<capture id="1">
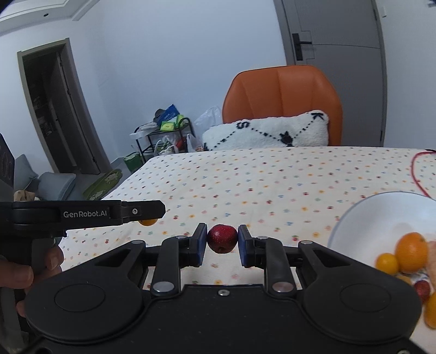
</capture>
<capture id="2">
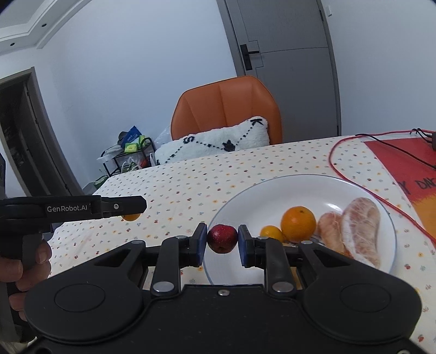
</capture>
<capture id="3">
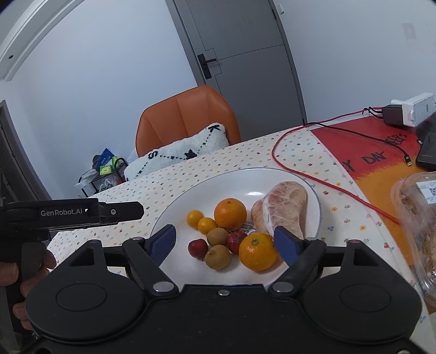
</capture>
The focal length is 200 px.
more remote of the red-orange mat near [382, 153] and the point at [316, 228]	the red-orange mat near [382, 153]
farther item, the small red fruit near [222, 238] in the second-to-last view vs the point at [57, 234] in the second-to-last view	the point at [57, 234] in the second-to-last view
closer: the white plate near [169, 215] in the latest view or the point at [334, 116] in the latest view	the white plate near [169, 215] in the latest view
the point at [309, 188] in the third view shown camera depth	22.2 centimetres
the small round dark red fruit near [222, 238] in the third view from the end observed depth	11.8 centimetres
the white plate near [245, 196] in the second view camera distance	26.8 centimetres
